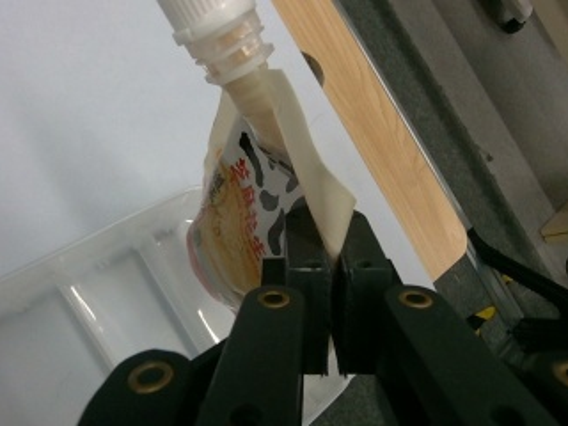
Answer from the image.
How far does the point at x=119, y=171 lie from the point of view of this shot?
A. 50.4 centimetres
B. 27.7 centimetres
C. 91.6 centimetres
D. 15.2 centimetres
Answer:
B. 27.7 centimetres
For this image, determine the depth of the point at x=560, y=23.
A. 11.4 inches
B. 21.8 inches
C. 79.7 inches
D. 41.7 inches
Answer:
D. 41.7 inches
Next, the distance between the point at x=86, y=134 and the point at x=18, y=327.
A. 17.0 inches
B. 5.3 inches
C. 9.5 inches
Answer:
B. 5.3 inches
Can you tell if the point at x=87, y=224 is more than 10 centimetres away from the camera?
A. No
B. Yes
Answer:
B. Yes
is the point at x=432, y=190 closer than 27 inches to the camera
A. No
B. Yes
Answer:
B. Yes
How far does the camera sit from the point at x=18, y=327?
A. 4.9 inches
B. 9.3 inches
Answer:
B. 9.3 inches
